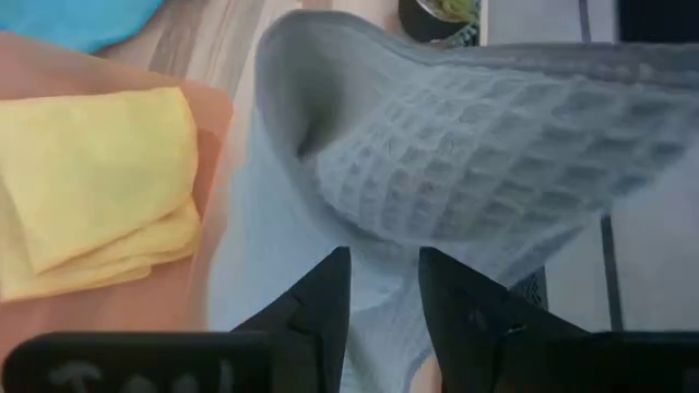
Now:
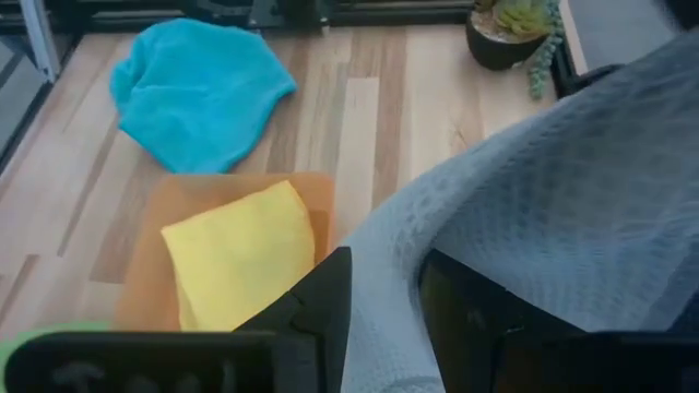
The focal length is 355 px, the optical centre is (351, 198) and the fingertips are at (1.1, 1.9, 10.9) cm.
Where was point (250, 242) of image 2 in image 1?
[114, 148]
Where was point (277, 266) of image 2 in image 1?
[148, 185]
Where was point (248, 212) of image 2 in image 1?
[118, 111]
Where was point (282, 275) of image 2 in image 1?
[153, 197]
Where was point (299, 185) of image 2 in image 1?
[192, 96]
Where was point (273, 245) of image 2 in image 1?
[145, 158]
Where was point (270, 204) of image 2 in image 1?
[150, 110]
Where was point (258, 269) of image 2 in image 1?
[120, 181]
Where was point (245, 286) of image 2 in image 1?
[99, 199]
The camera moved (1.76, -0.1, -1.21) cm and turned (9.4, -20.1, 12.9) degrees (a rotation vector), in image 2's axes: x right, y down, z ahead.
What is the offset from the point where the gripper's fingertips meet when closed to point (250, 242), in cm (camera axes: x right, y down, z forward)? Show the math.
Match in image 1: (114, 148)
Lens distortion: small, but there's too little parallax to triangulate reliably
Depth ≈ 34.1 cm
Right of the camera = (x - centre x) · depth / focal length = (250 - 351) · 34.1 / 355 = -9.7 cm
Down from the camera = (y - centre y) · depth / focal length = (242 - 198) · 34.1 / 355 = 4.2 cm
Offset = (right, down, depth) - fingertips = (-9.7, 4.2, 34.1) - (1.1, 1.9, 10.9) = (-10.8, 2.3, 23.2) cm
Between the fingers? no
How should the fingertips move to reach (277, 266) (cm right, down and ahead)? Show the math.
Match in image 1: (148, 185)
Lens distortion: small, but there's too little parallax to triangulate reliably
Depth ≈ 33.4 cm
Right of the camera = (x - centre x) · depth / focal length = (277 - 351) · 33.4 / 355 = -7.0 cm
Down from the camera = (y - centre y) · depth / focal length = (266 - 198) · 33.4 / 355 = 6.4 cm
Offset = (right, down, depth) - fingertips = (-7.0, 6.4, 33.4) - (1.1, 1.9, 10.9) = (-8.1, 4.5, 22.5) cm
Between the fingers? no
